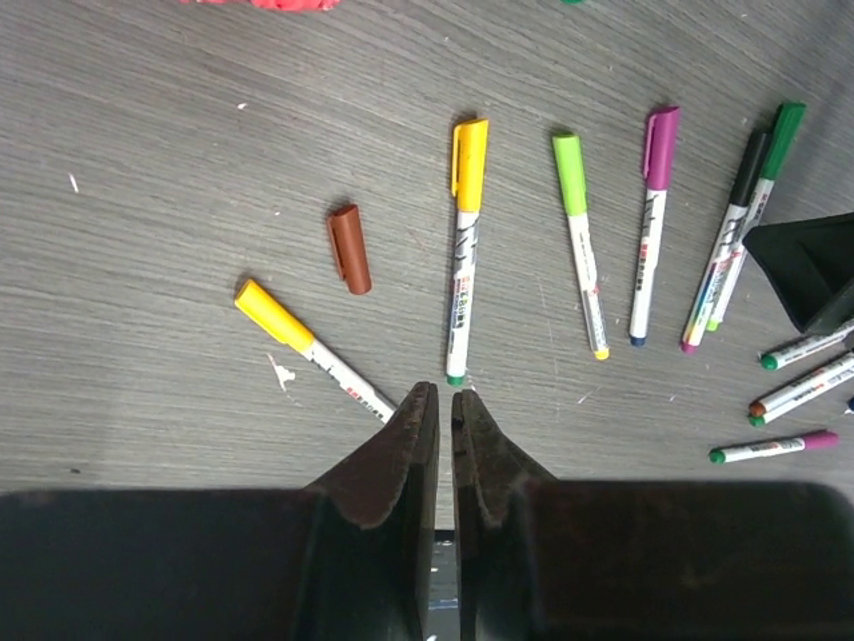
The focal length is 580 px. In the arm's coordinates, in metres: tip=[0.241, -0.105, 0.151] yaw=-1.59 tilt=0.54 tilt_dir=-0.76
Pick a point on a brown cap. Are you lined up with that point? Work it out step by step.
Brown cap: at (344, 226)
Spot straight below the gripper: (335, 239)
Offset right in the image ≈ 0.004 m
Offset up in the image ≈ 0.006 m
Image right, in the arm's axes = (cos(yaw), sin(yaw)) = (cos(-1.59), sin(-1.59)) = (-0.019, -1.000)
Image up, in the arm's axes = (-sin(yaw), cos(yaw)) = (1.000, -0.019)
Move = offset right * image right + offset up * image up = 0.004 * (-0.019, -1.000) + 0.006 * (1.000, -0.019) = (0.006, -0.004) m
Goal = tip + move = (0.241, -0.105) + (0.006, -0.004) = (0.247, -0.109) m
Length of the move = sqrt(0.006^2 + (-0.004)^2) = 0.007 m
Lined up (within 0.02 m)? 0.007 < 0.02, so yes
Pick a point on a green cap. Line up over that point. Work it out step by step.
Green cap: at (567, 147)
Spot straight below the gripper: (335, 239)
Offset right in the image ≈ 0.112 m
Offset up in the image ≈ 0.033 m
Image right, in the arm's axes = (cos(yaw), sin(yaw)) = (cos(-1.59), sin(-1.59)) = (-0.019, -1.000)
Image up, in the arm's axes = (-sin(yaw), cos(yaw)) = (1.000, -0.019)
Move = offset right * image right + offset up * image up = 0.112 * (-0.019, -1.000) + 0.033 * (1.000, -0.019) = (0.031, -0.113) m
Goal = tip + move = (0.241, -0.105) + (0.031, -0.113) = (0.272, -0.218) m
Length of the move = sqrt(0.031^2 + (-0.113)^2) = 0.117 m
Lined up before the move (within 0.02 m)? 0.117 >= 0.02, so no
